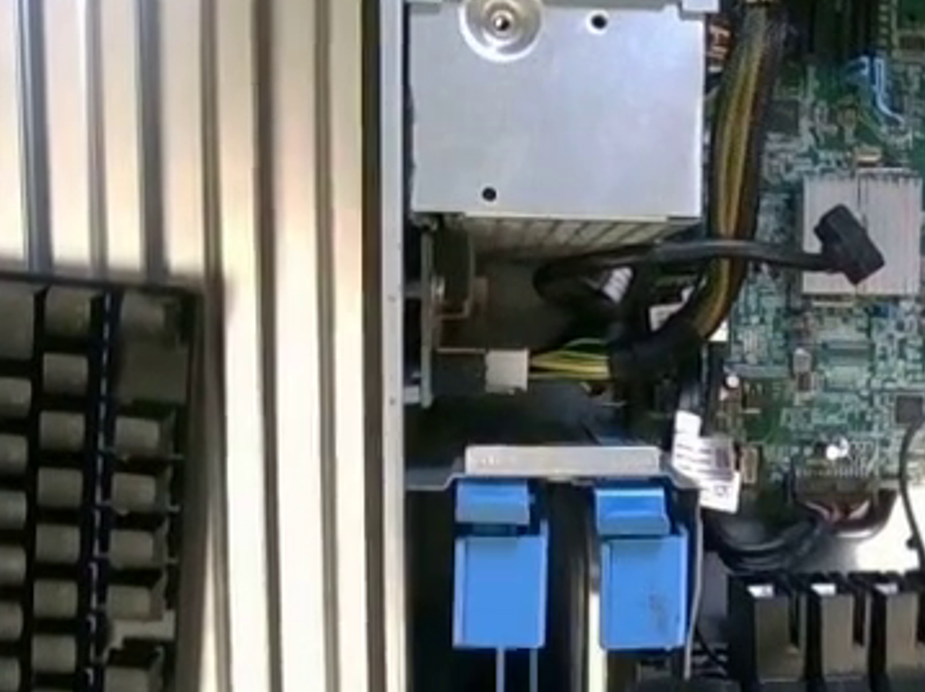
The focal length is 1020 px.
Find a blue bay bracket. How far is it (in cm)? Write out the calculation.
Position in the image: (642, 543)
Edges: (638, 485), (647, 650)
Apparent span = sqrt((647 - 638)^2 + (650 - 485)^2) = 165 px
True span ≈ 3.9 cm
Distance from the camera = focal length * true span / apparent span = 1020 * 3.9 / 165 = 24.1 cm
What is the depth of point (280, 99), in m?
0.37
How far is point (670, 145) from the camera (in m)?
0.22
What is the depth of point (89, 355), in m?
0.34
